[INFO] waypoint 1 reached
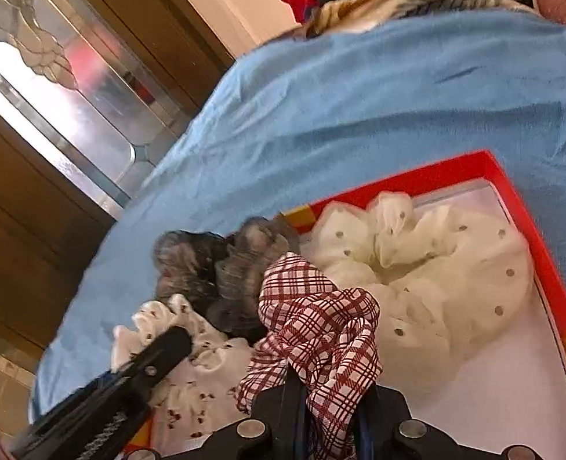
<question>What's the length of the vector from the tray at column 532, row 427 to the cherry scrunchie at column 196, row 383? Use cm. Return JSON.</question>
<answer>{"answer_cm": 16.4}</answer>
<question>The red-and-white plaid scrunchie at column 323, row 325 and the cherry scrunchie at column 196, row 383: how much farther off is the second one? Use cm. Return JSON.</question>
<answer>{"answer_cm": 6.3}</answer>
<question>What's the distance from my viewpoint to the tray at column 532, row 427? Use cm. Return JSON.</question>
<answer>{"answer_cm": 10.6}</answer>
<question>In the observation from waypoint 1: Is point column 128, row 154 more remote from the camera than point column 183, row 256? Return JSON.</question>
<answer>{"answer": true}</answer>
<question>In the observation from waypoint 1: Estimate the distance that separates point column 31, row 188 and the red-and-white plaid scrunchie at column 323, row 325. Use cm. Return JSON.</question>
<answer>{"answer_cm": 85.6}</answer>
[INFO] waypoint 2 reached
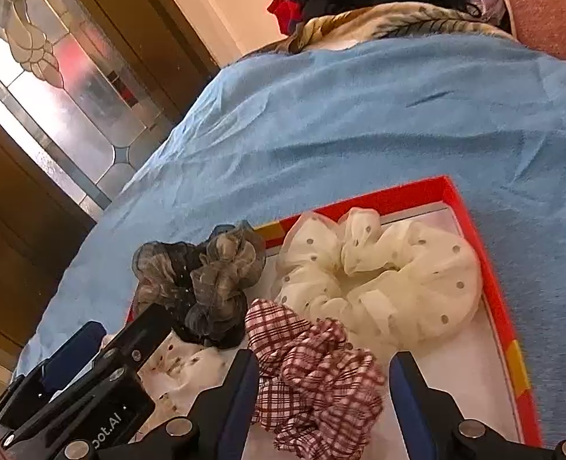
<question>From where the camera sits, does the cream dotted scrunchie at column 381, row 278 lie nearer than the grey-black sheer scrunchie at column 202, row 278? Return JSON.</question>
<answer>{"answer": true}</answer>
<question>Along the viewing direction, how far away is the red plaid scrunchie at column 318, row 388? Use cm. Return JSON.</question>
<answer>{"answer_cm": 13.1}</answer>
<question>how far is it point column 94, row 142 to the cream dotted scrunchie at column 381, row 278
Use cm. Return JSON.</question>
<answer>{"answer_cm": 88.5}</answer>
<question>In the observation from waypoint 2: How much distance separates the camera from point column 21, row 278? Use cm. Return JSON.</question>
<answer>{"answer_cm": 70.0}</answer>
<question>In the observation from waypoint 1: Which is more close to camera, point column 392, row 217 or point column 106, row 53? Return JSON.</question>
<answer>{"answer": "point column 392, row 217"}</answer>
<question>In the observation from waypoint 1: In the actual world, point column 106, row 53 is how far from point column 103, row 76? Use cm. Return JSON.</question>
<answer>{"answer_cm": 6.7}</answer>
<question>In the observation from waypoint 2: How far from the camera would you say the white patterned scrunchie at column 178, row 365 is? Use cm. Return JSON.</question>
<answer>{"answer_cm": 19.5}</answer>
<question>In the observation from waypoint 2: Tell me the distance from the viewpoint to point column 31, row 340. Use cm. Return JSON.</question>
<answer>{"answer_cm": 43.5}</answer>
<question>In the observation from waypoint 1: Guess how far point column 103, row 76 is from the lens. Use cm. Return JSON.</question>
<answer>{"answer_cm": 78.4}</answer>
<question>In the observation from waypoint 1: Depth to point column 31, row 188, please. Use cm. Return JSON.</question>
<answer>{"answer_cm": 68.8}</answer>
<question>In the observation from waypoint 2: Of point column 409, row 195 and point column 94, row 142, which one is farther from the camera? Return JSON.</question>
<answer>{"answer": "point column 94, row 142"}</answer>
